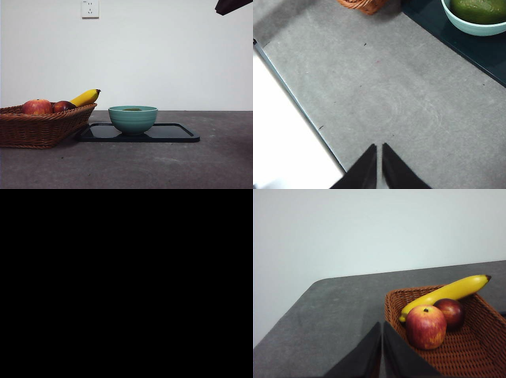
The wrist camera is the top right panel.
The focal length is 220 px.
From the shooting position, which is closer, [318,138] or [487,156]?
[487,156]

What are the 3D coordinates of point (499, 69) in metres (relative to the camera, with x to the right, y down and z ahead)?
(0.164, -0.035, 0.307)

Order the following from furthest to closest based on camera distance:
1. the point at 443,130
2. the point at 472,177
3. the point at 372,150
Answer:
1. the point at 443,130
2. the point at 472,177
3. the point at 372,150

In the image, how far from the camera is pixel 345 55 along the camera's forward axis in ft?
1.276

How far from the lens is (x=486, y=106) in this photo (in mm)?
300

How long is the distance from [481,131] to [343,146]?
0.193m

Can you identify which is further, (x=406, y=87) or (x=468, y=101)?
(x=406, y=87)

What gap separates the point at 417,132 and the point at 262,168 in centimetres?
25.3

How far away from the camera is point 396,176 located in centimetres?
8.5

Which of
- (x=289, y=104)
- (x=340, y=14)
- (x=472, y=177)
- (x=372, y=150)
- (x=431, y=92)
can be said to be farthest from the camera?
(x=340, y=14)

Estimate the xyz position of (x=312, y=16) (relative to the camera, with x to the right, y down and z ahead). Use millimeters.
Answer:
(-132, -152, 440)

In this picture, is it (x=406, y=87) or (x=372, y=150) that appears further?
(x=406, y=87)

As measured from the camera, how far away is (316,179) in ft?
1.069

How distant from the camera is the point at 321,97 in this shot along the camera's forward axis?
0.373 meters

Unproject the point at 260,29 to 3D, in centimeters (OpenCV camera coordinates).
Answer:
(-24.7, -13.6, 46.7)

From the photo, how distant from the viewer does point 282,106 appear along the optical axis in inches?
15.18

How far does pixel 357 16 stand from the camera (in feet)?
1.348

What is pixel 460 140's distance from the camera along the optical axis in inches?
11.57

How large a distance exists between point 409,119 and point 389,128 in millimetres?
31

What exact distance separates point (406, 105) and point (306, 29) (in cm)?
25.3

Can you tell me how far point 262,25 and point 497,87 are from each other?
45.7 cm

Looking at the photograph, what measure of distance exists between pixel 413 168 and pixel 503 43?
0.217 metres

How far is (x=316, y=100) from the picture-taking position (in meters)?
0.373
